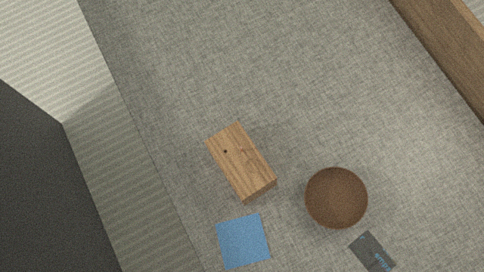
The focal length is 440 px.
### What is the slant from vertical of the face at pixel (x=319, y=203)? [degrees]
90 degrees

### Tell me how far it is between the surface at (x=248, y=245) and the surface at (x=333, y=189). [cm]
21.1 cm

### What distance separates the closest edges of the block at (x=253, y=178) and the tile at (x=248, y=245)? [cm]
2.1 cm

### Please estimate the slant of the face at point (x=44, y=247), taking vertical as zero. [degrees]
0 degrees

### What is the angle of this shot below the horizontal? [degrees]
72 degrees

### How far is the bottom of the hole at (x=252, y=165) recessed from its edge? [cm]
0.4 cm

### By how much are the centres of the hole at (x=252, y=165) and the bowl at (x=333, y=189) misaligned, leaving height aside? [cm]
17.5 cm

